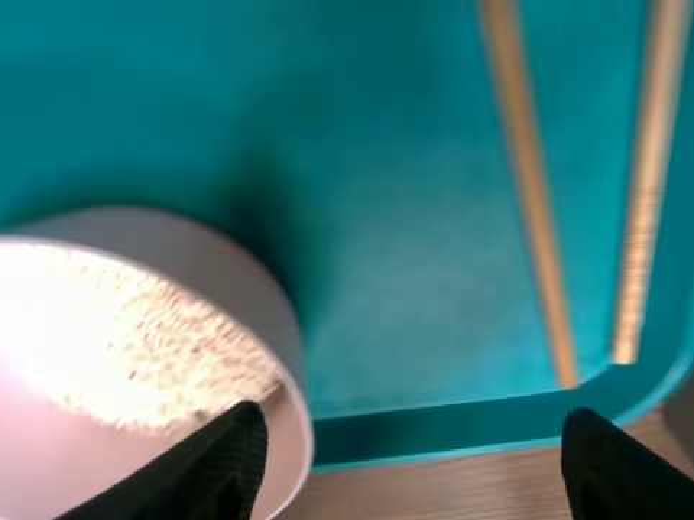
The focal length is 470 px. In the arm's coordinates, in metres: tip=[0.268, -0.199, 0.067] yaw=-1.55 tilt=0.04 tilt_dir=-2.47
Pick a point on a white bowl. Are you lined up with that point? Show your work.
White bowl: at (36, 457)
Going straight down, the gripper lands at: (409, 261)
Error right in the image ≈ -0.134 m
Error up in the image ≈ -0.069 m
Image right, in the arm's axes = (cos(yaw), sin(yaw)) = (cos(-1.55), sin(-1.55)) = (0.021, -1.000)
Image up, in the arm's axes = (-sin(yaw), cos(yaw)) = (1.000, 0.021)
Move = error right × image right + error up × image up = -0.134 × (0.021, -1.000) + (-0.069) × (1.000, 0.021) = (-0.072, 0.133) m
Goal = tip + move = (0.268, -0.199) + (-0.072, 0.133) = (0.196, -0.066) m
Distance to move = √((-0.072)² + 0.133²) = 0.151 m
Lined up (within 0.02 m)? 0.151 ≥ 0.02, so no
